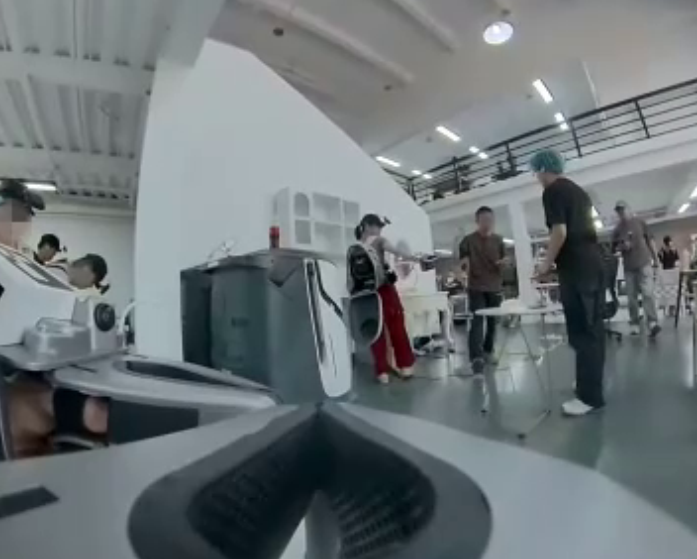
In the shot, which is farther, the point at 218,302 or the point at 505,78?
the point at 505,78

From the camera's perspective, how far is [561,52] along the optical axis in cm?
417.1

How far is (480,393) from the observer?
2094 mm

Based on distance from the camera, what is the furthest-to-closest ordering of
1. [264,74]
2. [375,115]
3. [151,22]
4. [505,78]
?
[375,115], [505,78], [264,74], [151,22]

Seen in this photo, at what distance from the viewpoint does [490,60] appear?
487.6 cm

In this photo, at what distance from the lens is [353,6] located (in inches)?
156.38

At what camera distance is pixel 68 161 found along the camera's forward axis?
2380 mm

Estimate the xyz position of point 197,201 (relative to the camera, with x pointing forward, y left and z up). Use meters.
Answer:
(2.018, 1.132, 0.578)

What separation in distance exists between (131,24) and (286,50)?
4.42 m

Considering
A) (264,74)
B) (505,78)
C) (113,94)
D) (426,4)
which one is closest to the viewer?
(113,94)

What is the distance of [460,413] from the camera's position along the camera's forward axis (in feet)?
5.85

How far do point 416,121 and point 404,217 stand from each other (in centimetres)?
352.5

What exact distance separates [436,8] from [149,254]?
5.93 metres

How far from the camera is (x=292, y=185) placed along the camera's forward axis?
109.56 inches

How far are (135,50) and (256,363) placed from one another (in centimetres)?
215.8

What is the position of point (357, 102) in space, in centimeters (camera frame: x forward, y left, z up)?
(635.0, -26.1, 416.9)

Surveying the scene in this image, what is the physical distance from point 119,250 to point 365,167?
3.69m

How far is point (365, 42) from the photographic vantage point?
4803 mm

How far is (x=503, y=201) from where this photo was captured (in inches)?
198.86

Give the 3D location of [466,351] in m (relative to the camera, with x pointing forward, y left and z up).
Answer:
(3.529, -1.438, -0.890)

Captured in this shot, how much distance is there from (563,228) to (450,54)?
580.1cm

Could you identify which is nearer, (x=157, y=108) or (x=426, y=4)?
(x=157, y=108)
